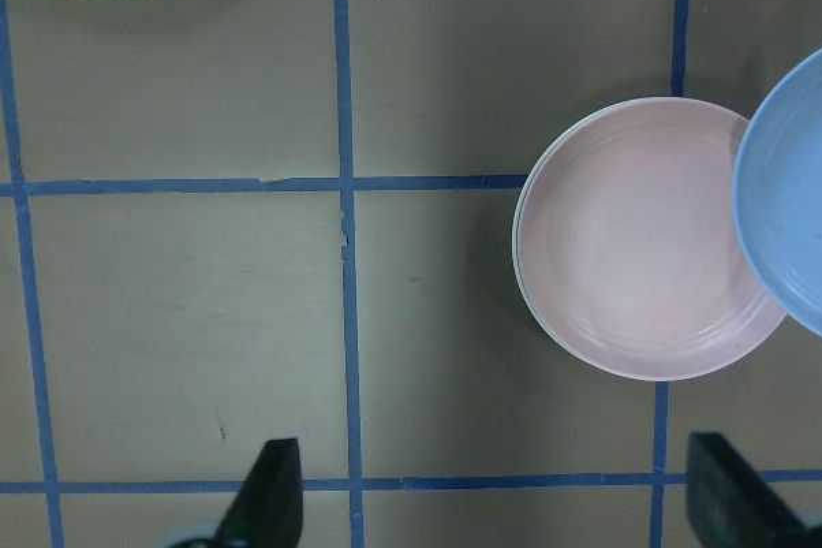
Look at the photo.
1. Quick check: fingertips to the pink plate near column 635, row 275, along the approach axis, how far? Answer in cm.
31.5 centimeters
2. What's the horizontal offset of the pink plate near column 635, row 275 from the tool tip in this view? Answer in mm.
right 131 millimeters
